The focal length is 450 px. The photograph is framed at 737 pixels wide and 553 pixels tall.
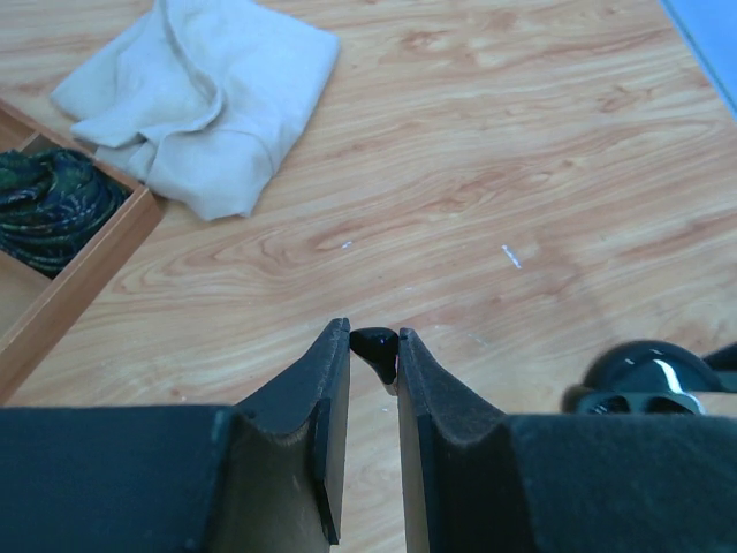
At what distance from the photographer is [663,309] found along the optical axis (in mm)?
441

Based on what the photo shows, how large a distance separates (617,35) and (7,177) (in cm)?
64.8

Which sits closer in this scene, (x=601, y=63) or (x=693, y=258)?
(x=693, y=258)

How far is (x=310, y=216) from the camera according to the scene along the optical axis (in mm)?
396

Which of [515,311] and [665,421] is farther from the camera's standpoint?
[515,311]

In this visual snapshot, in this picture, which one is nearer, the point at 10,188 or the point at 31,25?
the point at 10,188

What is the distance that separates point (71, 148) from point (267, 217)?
148 millimetres

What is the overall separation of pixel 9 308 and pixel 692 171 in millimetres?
671

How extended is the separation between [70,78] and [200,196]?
16.4 cm

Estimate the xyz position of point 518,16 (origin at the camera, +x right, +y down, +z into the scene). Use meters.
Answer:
(0.170, -0.313, 0.528)

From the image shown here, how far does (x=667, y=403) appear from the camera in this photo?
0.154 m

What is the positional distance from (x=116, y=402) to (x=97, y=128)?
0.204 metres

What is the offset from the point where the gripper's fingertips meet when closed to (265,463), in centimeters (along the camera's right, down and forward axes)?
(-1.0, 0.0, -10.4)

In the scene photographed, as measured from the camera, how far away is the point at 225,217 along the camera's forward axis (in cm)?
38.0

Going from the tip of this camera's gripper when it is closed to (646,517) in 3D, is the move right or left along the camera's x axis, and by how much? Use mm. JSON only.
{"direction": "right", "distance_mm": 19}

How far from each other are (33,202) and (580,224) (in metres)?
0.460

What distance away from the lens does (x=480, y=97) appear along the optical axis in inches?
18.80

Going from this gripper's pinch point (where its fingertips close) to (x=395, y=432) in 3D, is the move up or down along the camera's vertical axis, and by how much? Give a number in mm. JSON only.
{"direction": "down", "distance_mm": 101}

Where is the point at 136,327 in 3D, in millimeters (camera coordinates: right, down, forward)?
(-182, 36, 339)

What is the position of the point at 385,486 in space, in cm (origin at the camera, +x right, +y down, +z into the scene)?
(0.7, 15.6, 34.0)

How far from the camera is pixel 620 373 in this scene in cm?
15.4

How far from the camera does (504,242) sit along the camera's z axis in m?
0.428

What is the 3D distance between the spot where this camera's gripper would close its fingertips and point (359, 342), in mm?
10

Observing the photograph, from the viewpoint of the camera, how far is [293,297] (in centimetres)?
37.1

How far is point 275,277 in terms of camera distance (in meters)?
0.373

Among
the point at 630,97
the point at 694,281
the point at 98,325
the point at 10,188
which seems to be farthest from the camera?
the point at 630,97

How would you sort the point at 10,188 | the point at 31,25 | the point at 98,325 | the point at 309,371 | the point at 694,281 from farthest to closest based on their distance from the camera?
the point at 694,281 > the point at 31,25 > the point at 98,325 > the point at 10,188 > the point at 309,371
